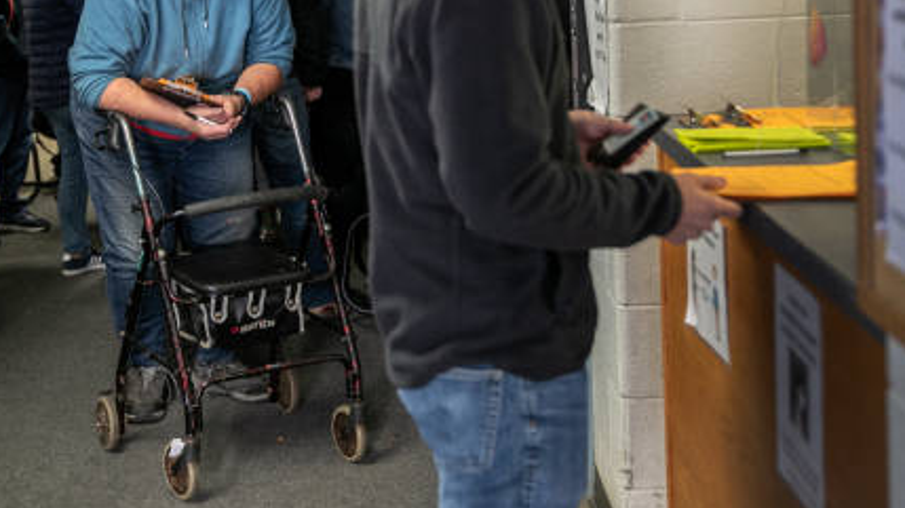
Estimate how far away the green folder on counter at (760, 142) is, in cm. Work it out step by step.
Endpoints: (678, 141), (827, 137)
Real span ≈ 24.7 cm
Span in pixels = √((827 - 678)² + (141 - 137)²) = 149 px
Focal length ≈ 1230 px
Distance = focal length × real span / span in pixels = 1230 × 24.7 / 149 = 203.9 cm
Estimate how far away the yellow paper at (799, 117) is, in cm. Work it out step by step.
Endpoints: (749, 117), (855, 117)
Real span ≈ 19.0 cm
Span in pixels = 855 - 749 = 106 px
Distance = focal length × real span / span in pixels = 1230 × 19.0 / 106 = 220.5 cm
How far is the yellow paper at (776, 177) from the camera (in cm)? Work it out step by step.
Endpoints: (673, 171), (856, 162)
Real span ≈ 26.7 cm
Span in pixels = √((856 - 673)² + (171 - 162)²) = 183 px
Distance = focal length × real span / span in pixels = 1230 × 26.7 / 183 = 179.5 cm
